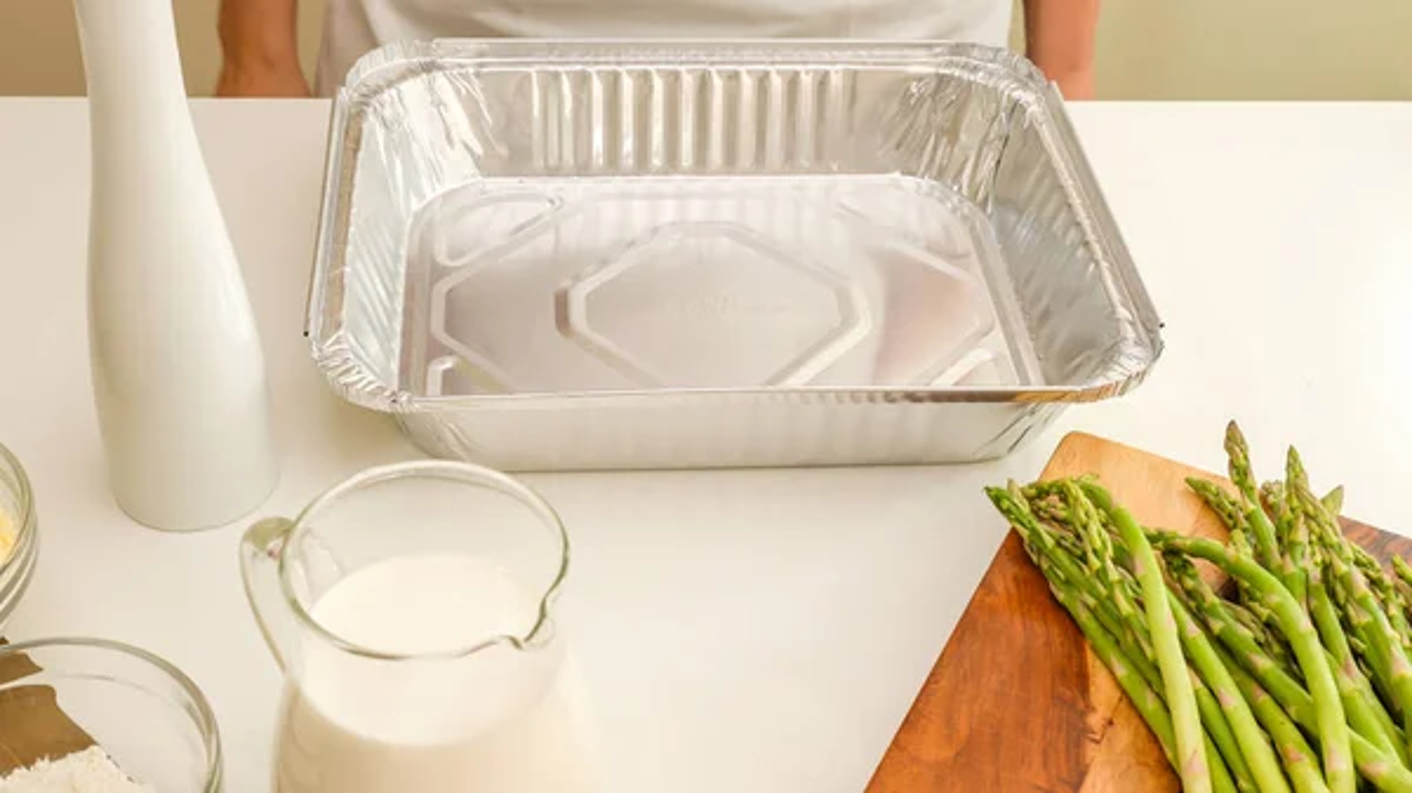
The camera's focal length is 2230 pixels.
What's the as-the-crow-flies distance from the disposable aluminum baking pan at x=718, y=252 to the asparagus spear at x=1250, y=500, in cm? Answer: approx. 26.3 centimeters
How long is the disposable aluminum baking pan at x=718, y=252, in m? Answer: approx. 0.335 meters
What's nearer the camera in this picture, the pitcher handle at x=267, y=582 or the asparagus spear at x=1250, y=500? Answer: the pitcher handle
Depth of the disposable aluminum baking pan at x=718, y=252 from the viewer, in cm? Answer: approx. 92.9 centimeters
